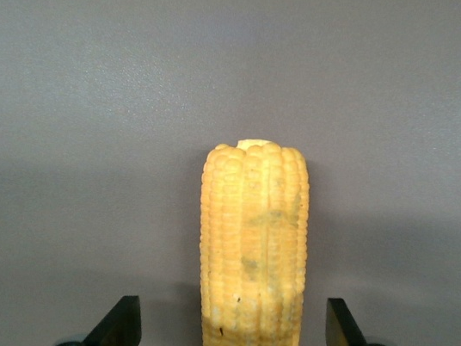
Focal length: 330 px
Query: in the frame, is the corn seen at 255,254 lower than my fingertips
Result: no
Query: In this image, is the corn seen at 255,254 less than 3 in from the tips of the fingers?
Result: yes
